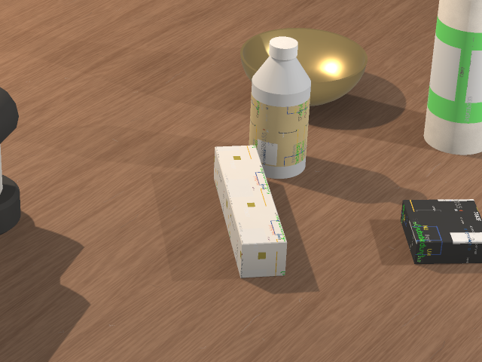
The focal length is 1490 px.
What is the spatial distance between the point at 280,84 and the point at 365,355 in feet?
1.120

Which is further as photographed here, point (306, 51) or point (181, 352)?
point (306, 51)

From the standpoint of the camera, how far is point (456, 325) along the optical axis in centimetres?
138.6

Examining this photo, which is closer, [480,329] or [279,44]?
[480,329]

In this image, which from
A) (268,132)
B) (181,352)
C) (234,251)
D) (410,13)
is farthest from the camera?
(410,13)

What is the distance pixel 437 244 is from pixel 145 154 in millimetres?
358

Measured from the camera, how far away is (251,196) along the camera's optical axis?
58.85 inches

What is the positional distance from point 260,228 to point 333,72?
0.411m

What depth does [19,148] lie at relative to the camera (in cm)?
163.9

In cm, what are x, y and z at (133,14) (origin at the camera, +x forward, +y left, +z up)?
(195.4, 14.1, 21.8)

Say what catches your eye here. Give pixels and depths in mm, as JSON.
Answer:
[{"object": "bottle", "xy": [280, 111], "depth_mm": 1562}, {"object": "box", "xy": [249, 212], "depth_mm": 1469}]

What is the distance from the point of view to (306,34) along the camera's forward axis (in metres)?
1.818

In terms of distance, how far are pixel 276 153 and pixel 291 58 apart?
10.6 centimetres

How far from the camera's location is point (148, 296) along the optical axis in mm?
1407

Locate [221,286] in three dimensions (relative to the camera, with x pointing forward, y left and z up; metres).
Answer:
(1.427, 0.018, -0.101)

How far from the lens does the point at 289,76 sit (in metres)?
1.554

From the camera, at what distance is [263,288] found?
1.426 meters

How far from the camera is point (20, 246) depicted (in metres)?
1.472
